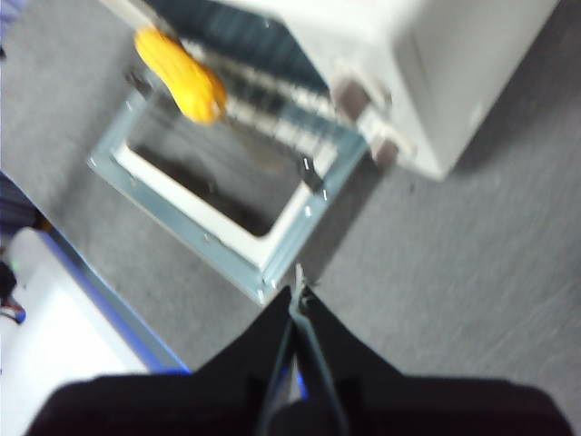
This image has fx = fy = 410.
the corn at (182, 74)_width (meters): 0.034
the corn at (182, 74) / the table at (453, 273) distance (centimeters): 26.4
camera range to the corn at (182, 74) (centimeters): 32.8
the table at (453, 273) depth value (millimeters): 315
